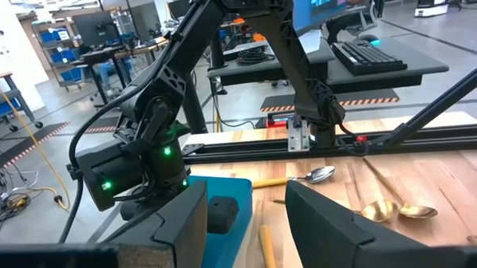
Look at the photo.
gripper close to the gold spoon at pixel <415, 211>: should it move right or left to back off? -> Left
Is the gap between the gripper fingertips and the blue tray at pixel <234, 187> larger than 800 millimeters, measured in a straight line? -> Nope
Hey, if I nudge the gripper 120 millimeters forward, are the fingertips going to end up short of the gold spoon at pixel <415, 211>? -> Yep
